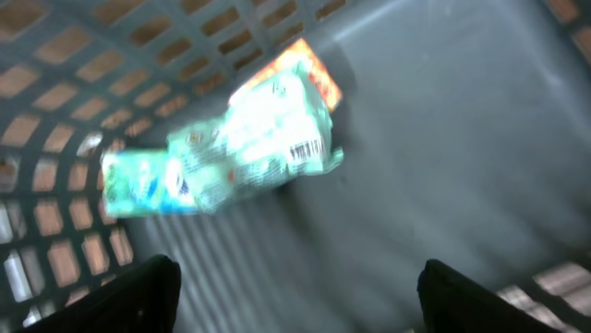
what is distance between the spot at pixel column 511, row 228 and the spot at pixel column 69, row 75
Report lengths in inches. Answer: Just about 12.1 in.
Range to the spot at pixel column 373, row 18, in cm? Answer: Estimated at 24.2 cm.
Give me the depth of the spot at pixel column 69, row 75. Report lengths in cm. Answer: Approximately 17.8 cm.
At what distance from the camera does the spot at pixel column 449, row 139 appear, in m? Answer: 0.226 m.
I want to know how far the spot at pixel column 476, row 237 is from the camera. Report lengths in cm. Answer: 21.6 cm.
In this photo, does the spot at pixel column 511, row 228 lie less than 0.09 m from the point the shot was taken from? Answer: Nope.
